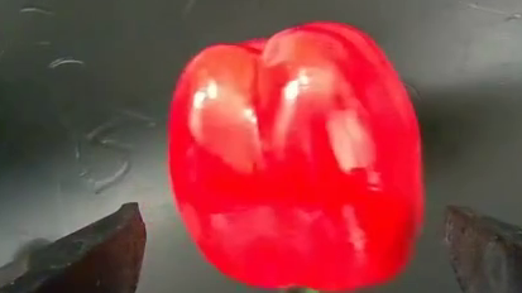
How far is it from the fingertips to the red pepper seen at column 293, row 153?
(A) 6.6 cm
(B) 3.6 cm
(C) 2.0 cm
(C)

